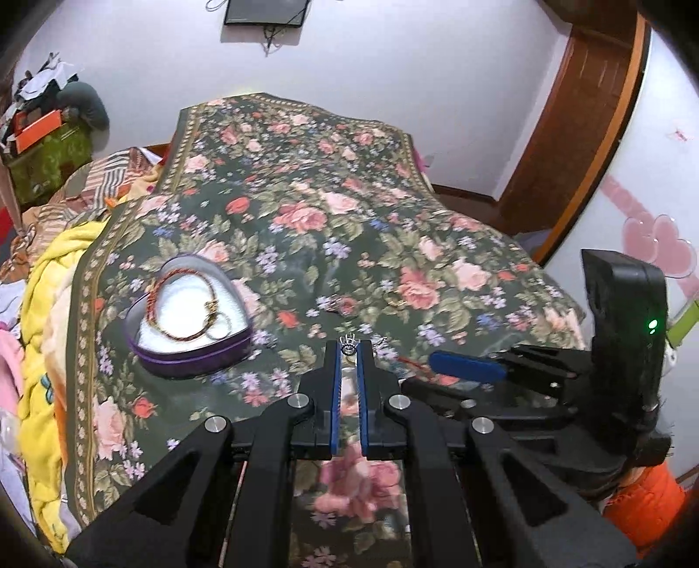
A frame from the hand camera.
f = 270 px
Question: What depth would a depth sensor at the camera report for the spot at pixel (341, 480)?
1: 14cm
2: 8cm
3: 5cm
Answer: 1

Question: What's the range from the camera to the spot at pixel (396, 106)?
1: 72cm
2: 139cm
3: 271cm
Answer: 2

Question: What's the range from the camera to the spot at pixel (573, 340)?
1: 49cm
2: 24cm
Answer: 2

